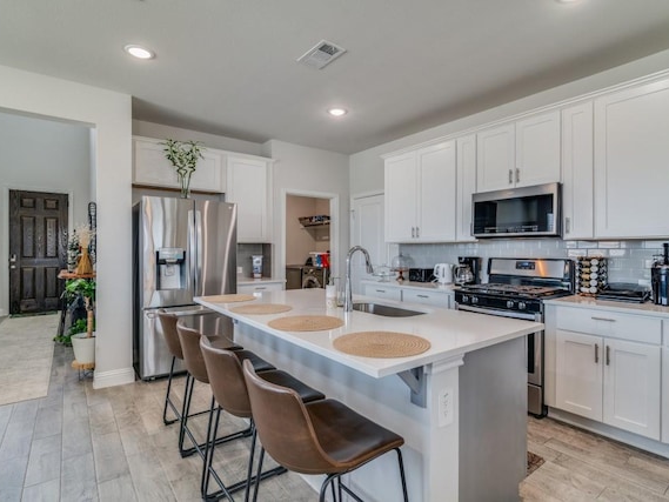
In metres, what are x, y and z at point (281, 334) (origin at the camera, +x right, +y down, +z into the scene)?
(-0.23, 0.37, 1.63)

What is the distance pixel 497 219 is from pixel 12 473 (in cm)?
390

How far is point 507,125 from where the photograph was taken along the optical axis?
3303 mm

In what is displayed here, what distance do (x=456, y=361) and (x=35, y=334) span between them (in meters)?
6.35

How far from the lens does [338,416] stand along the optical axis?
1.51 m

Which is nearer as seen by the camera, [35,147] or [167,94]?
[167,94]

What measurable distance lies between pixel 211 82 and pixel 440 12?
79.8 inches

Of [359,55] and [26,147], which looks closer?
[359,55]

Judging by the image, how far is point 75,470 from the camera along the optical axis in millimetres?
2186

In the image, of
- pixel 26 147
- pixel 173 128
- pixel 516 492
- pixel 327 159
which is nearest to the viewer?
pixel 516 492

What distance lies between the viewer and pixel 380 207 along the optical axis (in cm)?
525

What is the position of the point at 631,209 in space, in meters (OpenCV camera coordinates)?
(2.10, -0.29, 2.54)

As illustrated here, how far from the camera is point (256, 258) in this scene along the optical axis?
4909mm

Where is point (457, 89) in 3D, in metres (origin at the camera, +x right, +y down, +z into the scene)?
(1.13, -1.47, 3.35)

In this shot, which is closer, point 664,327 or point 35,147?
point 664,327

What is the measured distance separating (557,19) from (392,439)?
2.62m

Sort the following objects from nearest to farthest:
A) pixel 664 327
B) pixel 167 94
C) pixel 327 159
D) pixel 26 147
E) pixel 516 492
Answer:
pixel 516 492 < pixel 664 327 < pixel 167 94 < pixel 327 159 < pixel 26 147

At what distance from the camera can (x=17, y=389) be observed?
343 cm

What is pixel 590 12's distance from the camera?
220cm

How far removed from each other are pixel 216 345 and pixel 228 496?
968 mm

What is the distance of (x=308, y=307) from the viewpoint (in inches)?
90.5

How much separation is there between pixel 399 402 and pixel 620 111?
2.64 m

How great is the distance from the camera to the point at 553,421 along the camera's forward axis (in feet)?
8.91
